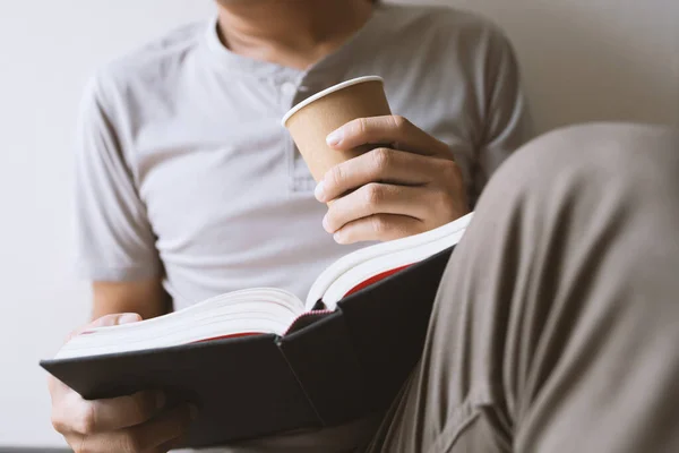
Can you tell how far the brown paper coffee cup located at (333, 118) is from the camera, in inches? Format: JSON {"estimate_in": 23.7}
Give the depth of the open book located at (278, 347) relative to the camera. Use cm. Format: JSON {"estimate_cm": 53.7}
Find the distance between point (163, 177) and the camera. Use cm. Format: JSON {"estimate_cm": 77.8}
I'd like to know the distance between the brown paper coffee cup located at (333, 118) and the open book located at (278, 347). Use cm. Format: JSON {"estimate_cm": 17.1}
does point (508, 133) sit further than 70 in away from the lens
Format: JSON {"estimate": false}
